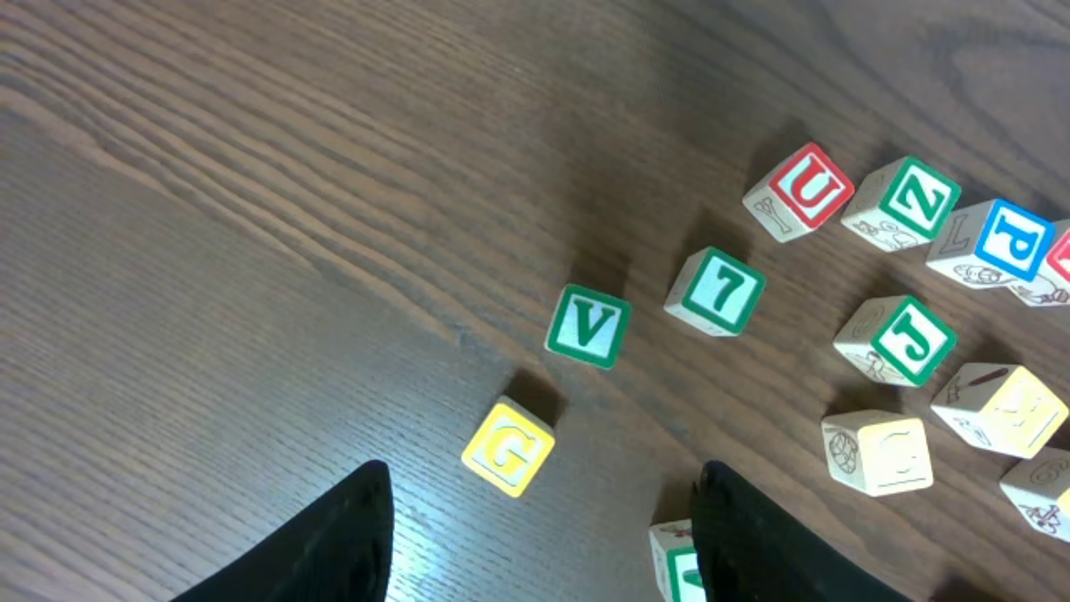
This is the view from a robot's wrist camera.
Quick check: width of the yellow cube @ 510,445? 3.0 centimeters
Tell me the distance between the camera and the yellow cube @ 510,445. 22.8 centimeters
